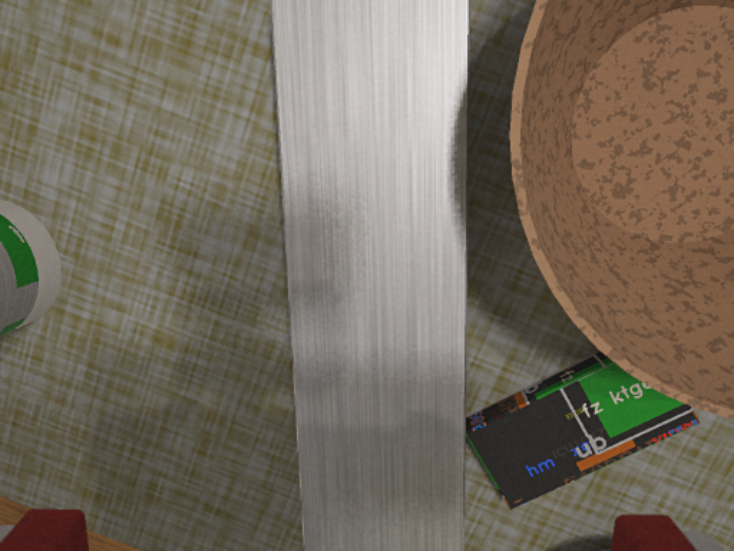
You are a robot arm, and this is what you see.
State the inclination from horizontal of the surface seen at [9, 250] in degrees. about 90°
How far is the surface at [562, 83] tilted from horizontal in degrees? about 61°
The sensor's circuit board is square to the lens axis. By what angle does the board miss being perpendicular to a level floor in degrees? about 77°
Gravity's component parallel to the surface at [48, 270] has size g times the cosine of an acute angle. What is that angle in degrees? about 0°
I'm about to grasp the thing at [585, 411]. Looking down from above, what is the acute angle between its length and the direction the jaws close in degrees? about 32°
